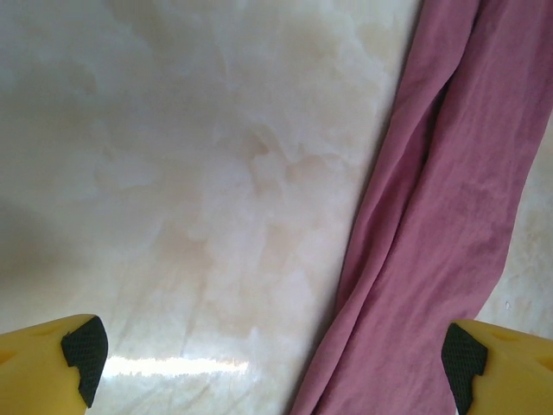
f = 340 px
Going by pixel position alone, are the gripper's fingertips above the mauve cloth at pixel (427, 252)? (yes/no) No.
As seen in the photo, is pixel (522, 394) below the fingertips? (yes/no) Yes.
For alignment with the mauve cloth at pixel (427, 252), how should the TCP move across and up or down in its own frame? Right: 9.9 cm, then down: 4.8 cm.
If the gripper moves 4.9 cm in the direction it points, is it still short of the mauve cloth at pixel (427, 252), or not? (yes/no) Yes.
